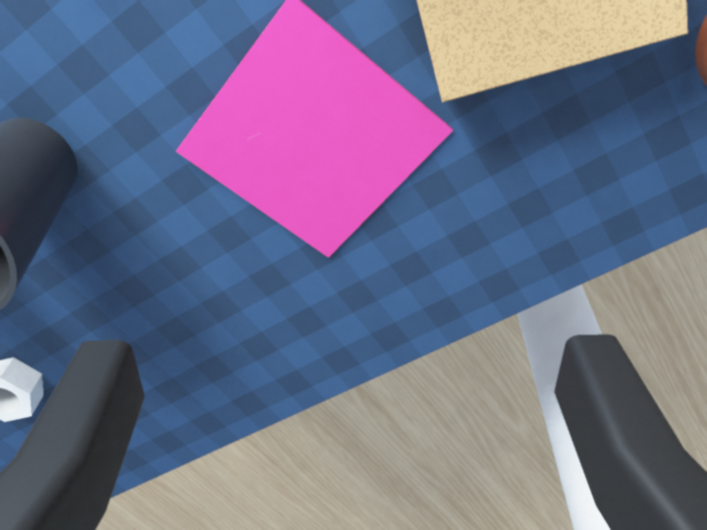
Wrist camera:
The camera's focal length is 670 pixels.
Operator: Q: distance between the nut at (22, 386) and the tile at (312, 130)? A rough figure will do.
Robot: 28 centimeters
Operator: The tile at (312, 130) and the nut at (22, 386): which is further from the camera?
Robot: the nut
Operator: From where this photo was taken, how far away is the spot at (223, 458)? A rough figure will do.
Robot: 169 centimeters
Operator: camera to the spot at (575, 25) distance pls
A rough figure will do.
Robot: 29 centimeters
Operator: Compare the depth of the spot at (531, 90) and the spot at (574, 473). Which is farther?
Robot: the spot at (574, 473)
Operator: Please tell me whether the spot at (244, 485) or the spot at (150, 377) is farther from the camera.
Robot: the spot at (244, 485)
